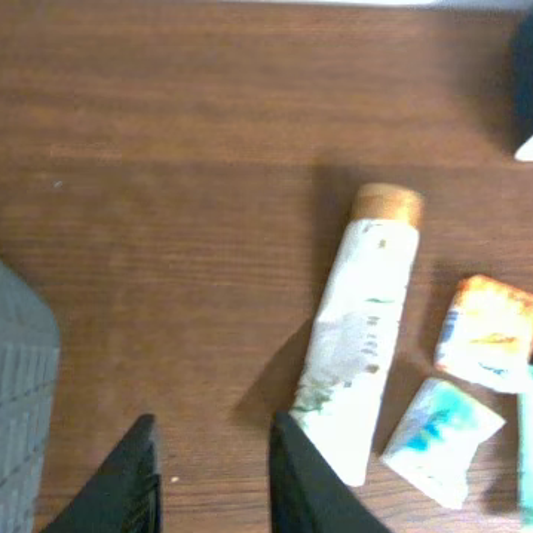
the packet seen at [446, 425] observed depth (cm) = 32.9
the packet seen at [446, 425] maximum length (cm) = 7.2
